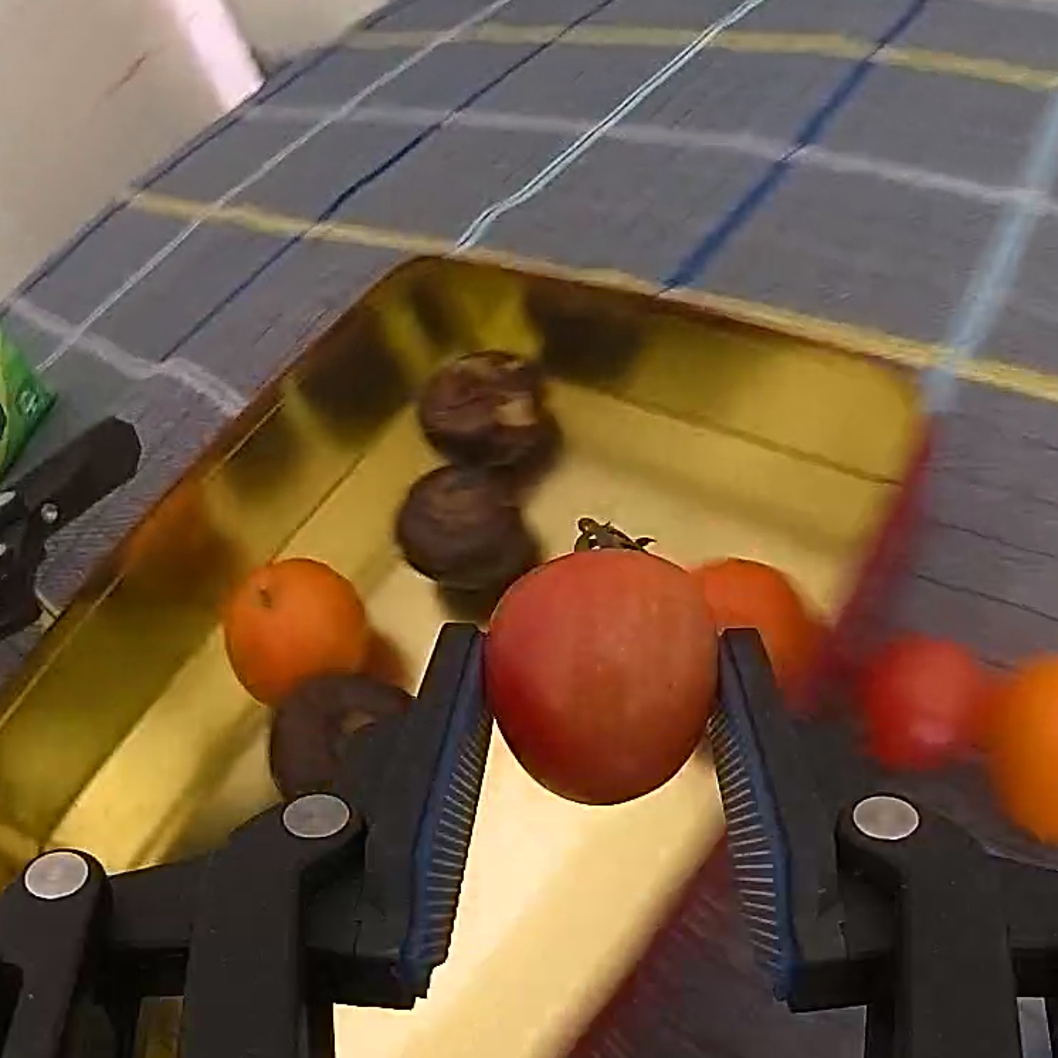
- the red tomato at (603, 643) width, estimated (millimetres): 29
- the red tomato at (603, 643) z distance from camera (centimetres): 10
